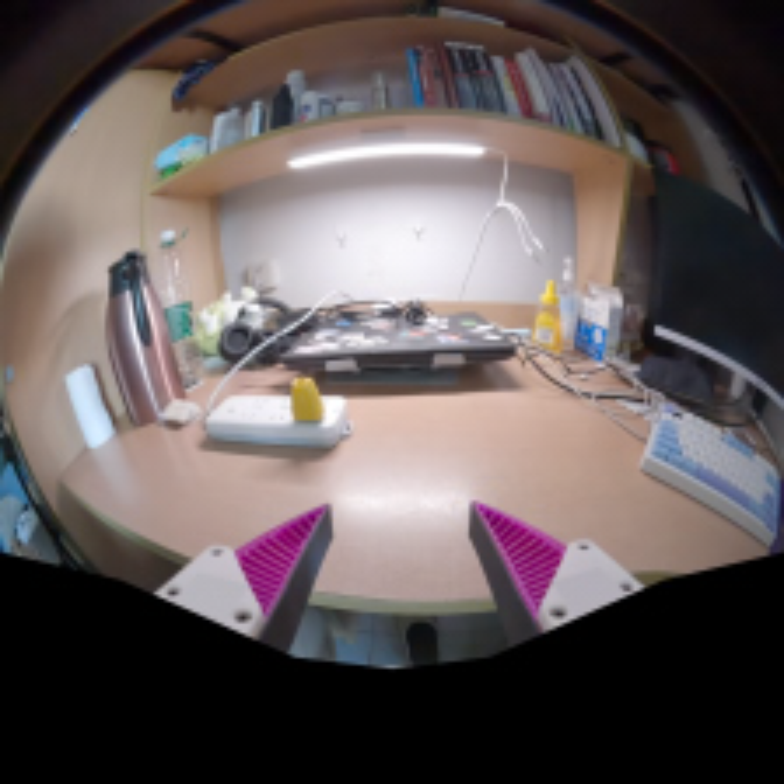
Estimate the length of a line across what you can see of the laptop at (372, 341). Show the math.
Physical size: about 34.9 cm
Edge pixels: (295, 341), (509, 341)
Apparent size = 509 - 295 = 214 px
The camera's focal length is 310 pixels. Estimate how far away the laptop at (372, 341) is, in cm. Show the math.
Depth = focal length * physical size / apparent size = 310 * 34.9 / 214 = 50.6 cm
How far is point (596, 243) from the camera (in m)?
0.512
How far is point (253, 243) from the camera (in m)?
0.784
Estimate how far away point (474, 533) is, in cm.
14.2
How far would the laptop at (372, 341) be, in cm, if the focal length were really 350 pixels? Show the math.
Depth = focal length * physical size / apparent size = 350 * 34.9 / 214 = 57.1 cm
